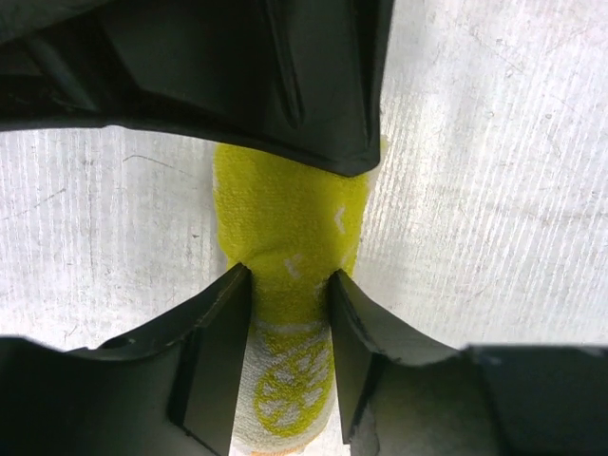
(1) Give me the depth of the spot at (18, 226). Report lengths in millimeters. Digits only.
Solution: 160
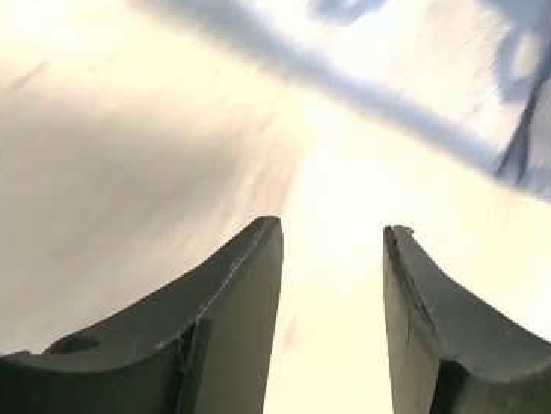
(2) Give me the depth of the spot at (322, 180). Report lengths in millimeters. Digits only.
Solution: 198
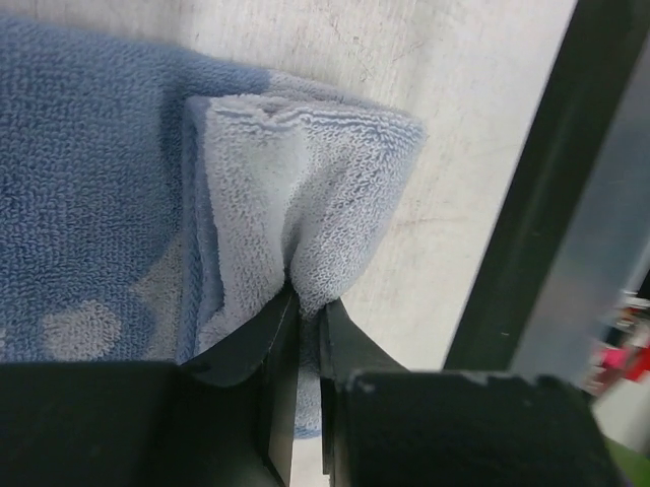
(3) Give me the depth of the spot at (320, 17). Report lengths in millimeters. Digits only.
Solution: 130
